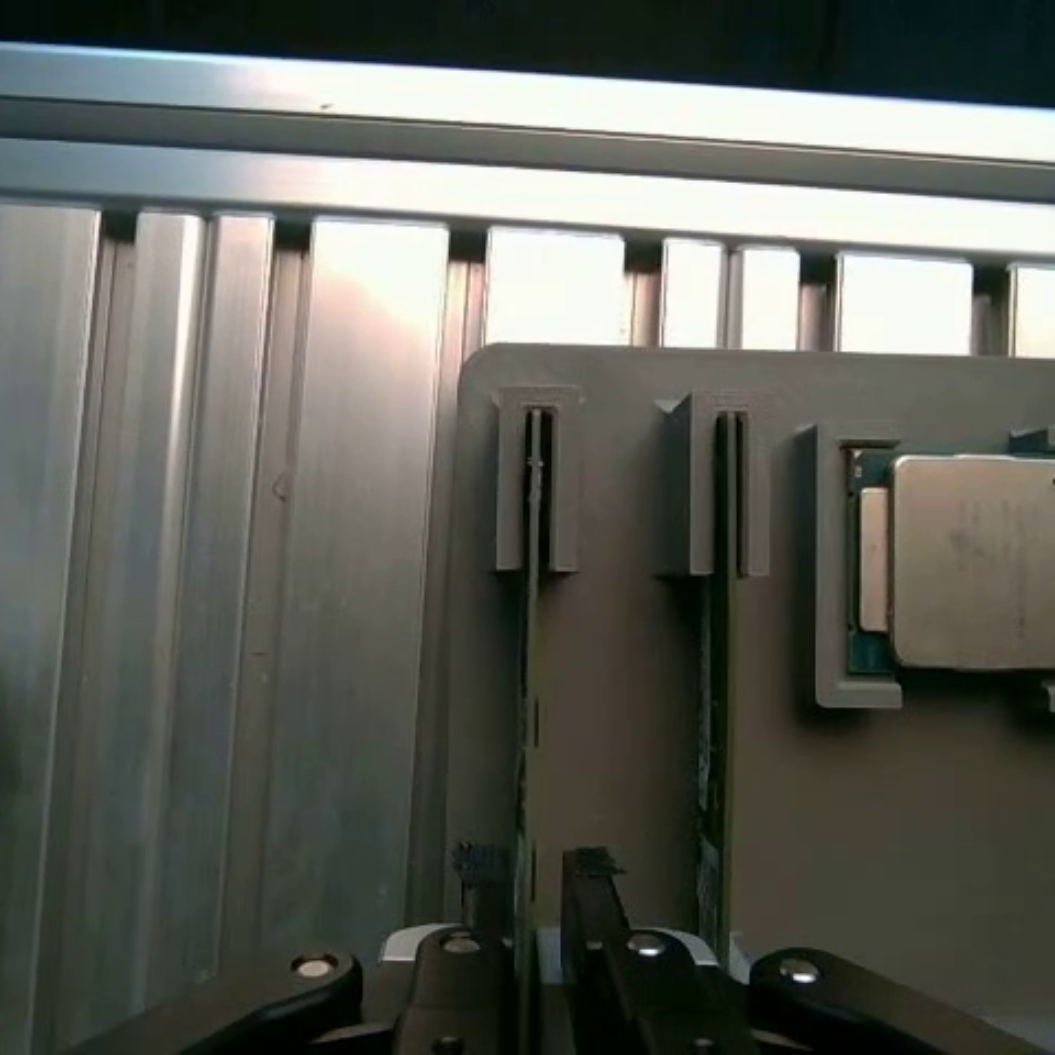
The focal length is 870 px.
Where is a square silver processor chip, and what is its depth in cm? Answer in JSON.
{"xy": [983, 526], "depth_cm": 17.1}
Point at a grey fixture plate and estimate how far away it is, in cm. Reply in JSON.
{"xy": [987, 847], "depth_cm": 18.2}
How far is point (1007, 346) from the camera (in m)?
0.196
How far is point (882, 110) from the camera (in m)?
0.199
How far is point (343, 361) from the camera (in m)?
0.195
